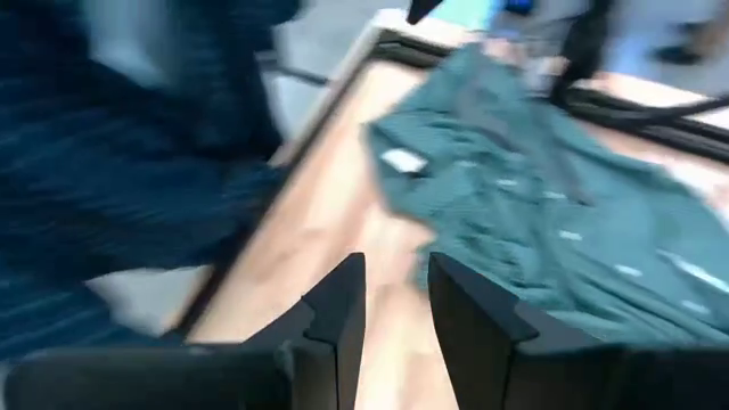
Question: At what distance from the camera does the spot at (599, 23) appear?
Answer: 21.1 inches

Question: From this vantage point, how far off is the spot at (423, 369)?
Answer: 17.2 inches

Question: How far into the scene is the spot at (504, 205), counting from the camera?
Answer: 21.8 inches

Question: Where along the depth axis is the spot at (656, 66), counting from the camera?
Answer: 84.7 inches

